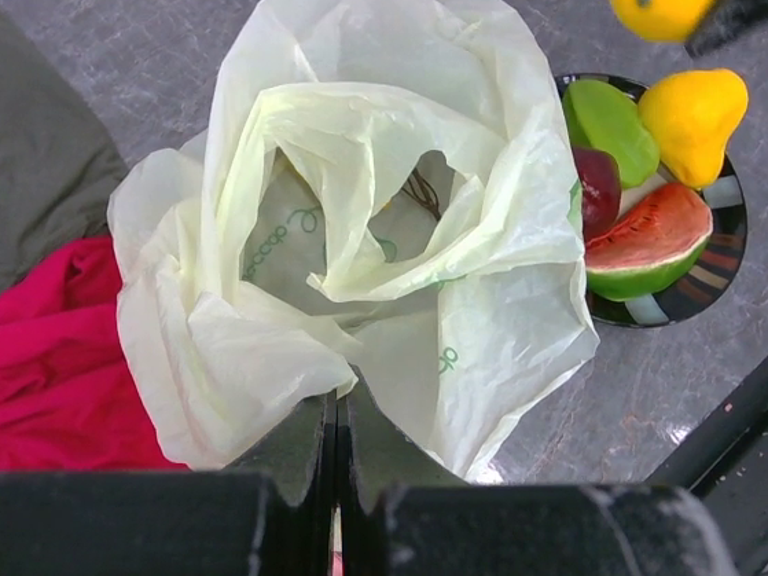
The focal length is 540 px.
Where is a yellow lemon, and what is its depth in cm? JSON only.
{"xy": [691, 110], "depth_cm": 39.6}
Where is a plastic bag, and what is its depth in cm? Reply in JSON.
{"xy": [279, 260], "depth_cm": 40.1}
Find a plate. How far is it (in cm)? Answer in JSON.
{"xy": [708, 281], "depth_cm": 42.0}
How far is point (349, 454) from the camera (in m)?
0.09
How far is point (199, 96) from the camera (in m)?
0.44
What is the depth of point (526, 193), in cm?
28.1
